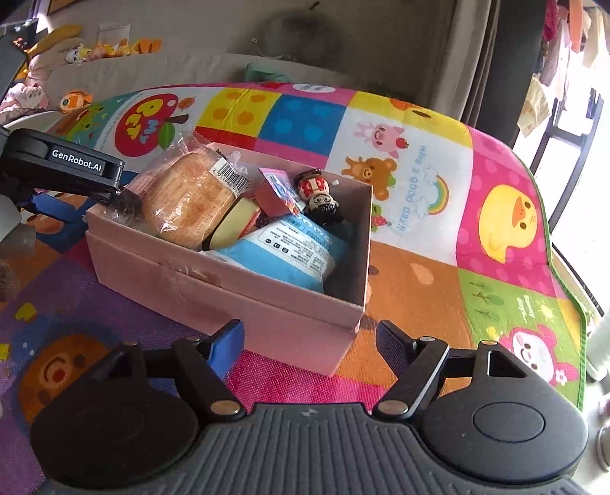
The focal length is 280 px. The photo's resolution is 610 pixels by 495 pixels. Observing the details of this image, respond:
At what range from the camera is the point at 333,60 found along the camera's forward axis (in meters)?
0.910

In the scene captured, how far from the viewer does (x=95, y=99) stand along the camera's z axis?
91.4 centimetres

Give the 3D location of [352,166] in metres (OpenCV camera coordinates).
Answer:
(0.054, -0.115, 0.346)

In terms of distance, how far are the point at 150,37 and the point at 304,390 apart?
5.261 feet

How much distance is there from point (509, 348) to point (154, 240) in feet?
1.075

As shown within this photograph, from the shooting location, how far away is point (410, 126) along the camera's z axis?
356 millimetres

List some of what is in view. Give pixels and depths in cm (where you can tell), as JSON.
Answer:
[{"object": "beige sofa", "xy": [160, 72], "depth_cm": 85.9}, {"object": "cartoon-printed mat", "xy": [439, 236], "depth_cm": 34.7}, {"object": "sunlit window", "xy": [580, 126]}]

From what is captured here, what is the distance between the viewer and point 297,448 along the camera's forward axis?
4.5 centimetres

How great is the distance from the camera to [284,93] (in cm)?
37.5

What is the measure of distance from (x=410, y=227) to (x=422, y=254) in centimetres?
3.9

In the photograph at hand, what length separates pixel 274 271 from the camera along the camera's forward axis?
0.166 metres

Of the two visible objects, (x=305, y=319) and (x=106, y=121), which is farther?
(x=106, y=121)

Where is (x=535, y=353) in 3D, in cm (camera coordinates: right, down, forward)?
(25.0, 10.7, 22.8)

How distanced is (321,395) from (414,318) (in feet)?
0.397

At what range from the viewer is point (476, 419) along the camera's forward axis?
0.152 ft

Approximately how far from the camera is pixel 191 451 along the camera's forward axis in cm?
4.1

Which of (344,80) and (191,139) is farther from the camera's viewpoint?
(344,80)

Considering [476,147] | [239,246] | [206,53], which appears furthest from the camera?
[206,53]
